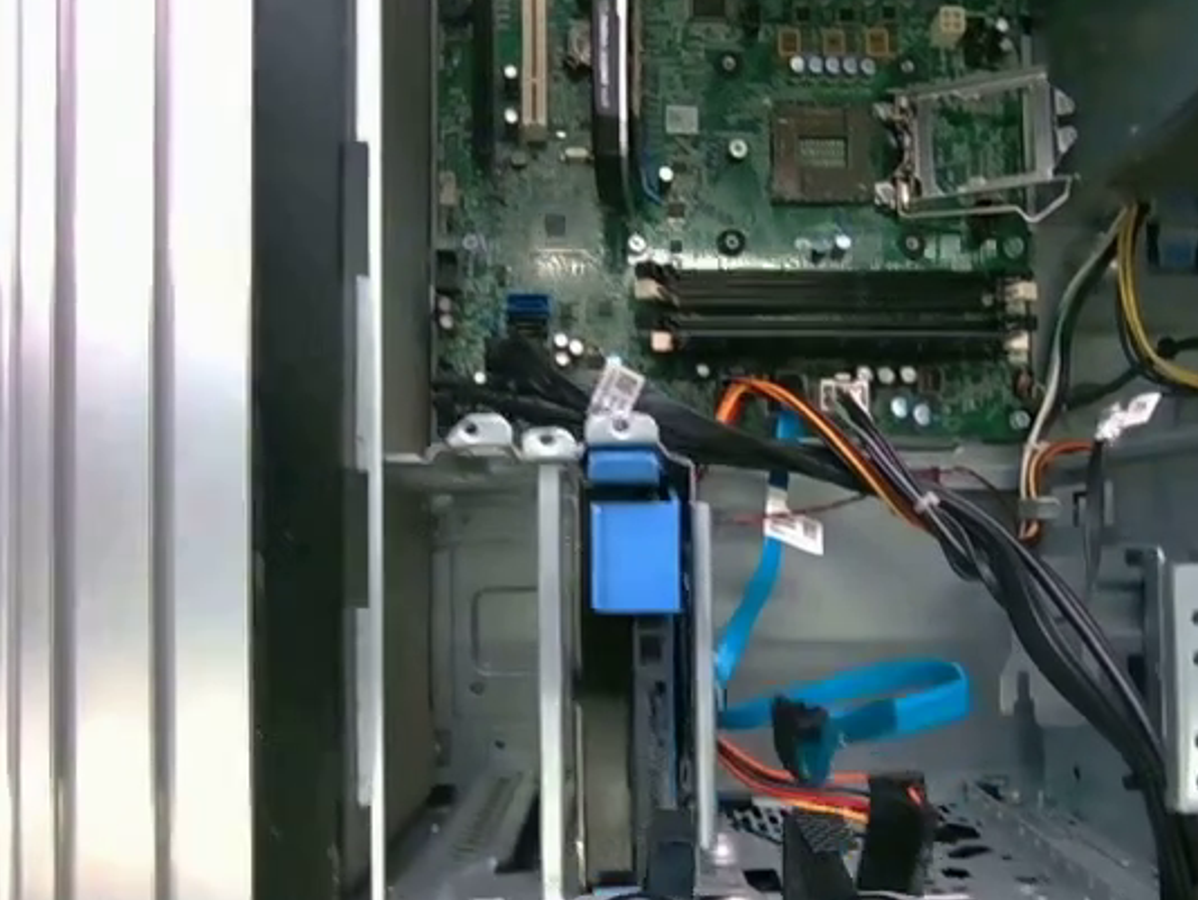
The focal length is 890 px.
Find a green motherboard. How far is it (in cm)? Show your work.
Position in the image: (772, 124)
Opposite edges: (436, 203), (1012, 203)
Apparent size = 1012 − 436 = 576 px
Physical size ≈ 23.2 cm
Depth = focal length × physical size ÷ apparent size = 890 × 23.2 ÷ 576 = 35.8 cm
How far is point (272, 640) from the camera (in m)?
0.195
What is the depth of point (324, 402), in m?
0.198
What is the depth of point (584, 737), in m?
0.220
